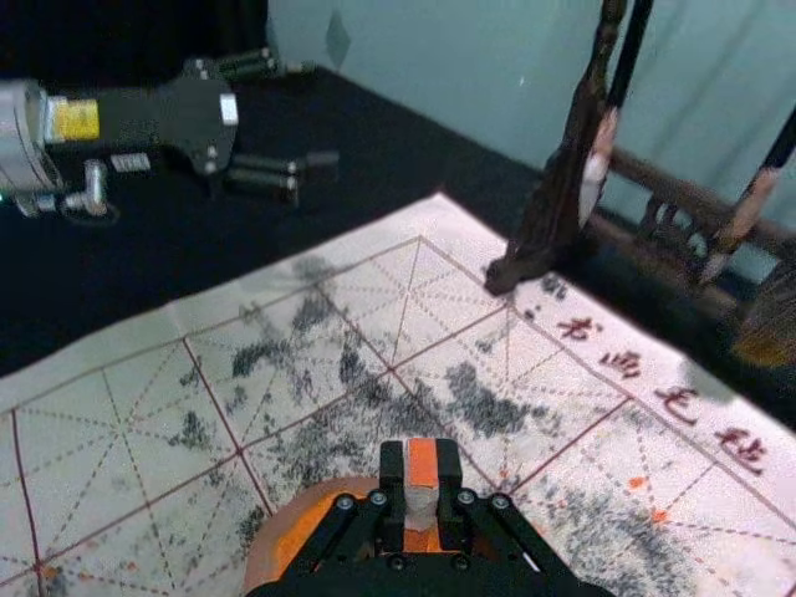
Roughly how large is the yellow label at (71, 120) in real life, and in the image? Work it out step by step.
Real size ≈ 2.1 cm
Edge pixels: (55, 120), (98, 120)
Size in the image = 98 - 55 = 43 px
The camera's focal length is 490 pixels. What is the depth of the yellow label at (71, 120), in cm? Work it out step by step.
Distance from the camera = focal length × real size / size in the image = 490 × 2.1 / 43 = 23.9 cm
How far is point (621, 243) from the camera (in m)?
0.293
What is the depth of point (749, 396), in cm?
27.6
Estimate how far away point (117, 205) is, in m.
0.439
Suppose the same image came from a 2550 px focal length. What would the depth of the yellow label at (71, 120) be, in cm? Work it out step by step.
Distance from the camera = focal length × real size / size in the image = 2550 × 2.1 / 43 = 124.5 cm
